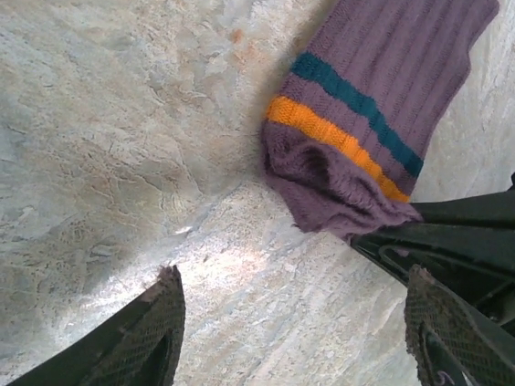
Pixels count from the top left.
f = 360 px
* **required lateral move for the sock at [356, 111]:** right
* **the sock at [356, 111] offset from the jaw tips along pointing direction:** 75 millimetres
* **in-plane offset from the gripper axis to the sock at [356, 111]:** right: 26 millimetres / up: 25 millimetres
